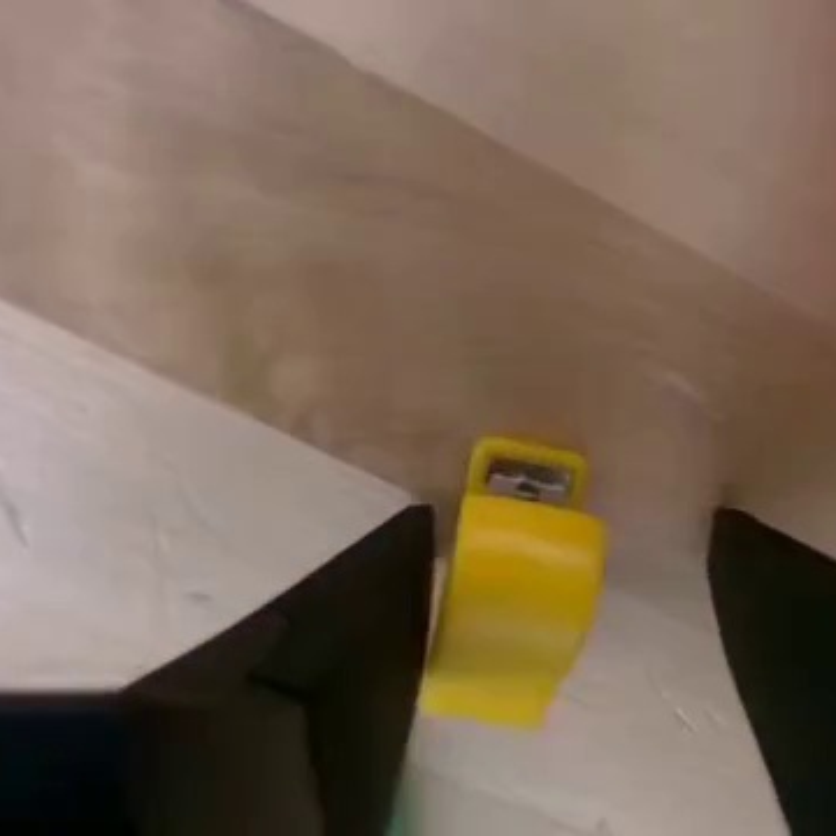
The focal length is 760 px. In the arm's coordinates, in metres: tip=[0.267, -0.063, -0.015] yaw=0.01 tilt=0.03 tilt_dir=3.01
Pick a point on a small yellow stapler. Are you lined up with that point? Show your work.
Small yellow stapler: pixel (514, 577)
Going straight down, the gripper lands at: (581, 546)
Gap right in the image ≈ -0.009 m
Gap up in the image ≈ 0.008 m (measured in the arm's xy plane; from this camera angle, the point appears below the landing spot)
Image right, in the arm's axes = (cos(yaw), sin(yaw)) = (cos(0.01), sin(0.01)) = (1.000, 0.010)
Image up, in the arm's axes = (-sin(yaw), cos(yaw)) = (-0.010, 1.000)
Move = gap right · image right + gap up · image up = -0.009 · (1.000, 0.010) + 0.008 · (-0.010, 1.000) = (-0.009, 0.008) m
Target = tip + move = (0.267, -0.063) + (-0.009, 0.008) = (0.258, -0.055) m
Length of the move = √((-0.009)² + 0.008²) = 0.012 m
Lined up (within 0.02 m)? 0.012 < 0.02, so yes
